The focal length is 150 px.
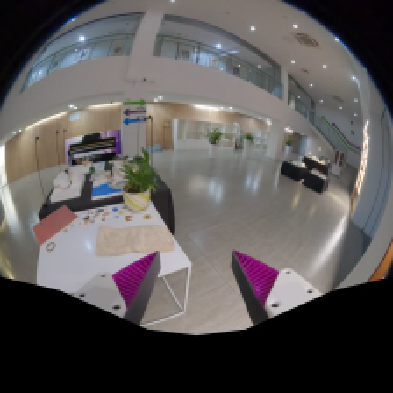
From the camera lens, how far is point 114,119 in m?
4.643

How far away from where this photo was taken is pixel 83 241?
60.6 cm

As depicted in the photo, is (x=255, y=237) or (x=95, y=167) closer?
(x=95, y=167)

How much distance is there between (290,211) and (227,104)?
163.06 inches

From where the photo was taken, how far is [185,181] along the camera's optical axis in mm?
3497

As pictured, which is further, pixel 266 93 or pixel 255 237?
pixel 266 93

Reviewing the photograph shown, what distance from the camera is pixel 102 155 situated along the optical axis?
11.479ft

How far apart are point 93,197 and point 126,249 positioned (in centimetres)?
64.1

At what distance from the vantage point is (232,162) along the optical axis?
5.504 m

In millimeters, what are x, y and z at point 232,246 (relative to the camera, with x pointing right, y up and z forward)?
(456, -645, 1851)

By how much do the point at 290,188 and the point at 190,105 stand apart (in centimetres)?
506.7

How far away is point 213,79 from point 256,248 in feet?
15.054

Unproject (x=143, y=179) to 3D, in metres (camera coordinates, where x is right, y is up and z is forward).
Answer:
(-0.298, 0.089, 0.816)

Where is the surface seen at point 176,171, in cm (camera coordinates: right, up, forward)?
(-54.8, 66.9, 408.4)

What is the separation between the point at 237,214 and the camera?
2507 mm

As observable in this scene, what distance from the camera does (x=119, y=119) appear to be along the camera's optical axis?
15.597 feet

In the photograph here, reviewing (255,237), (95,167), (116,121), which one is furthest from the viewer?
(116,121)

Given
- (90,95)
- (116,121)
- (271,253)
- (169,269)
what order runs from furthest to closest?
(116,121), (90,95), (271,253), (169,269)

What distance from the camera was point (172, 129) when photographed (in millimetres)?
5906

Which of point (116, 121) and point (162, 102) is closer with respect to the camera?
point (116, 121)

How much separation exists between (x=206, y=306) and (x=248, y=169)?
457.3cm

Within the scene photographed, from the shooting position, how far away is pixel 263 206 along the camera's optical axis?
112.25 inches

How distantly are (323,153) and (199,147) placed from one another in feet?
25.392
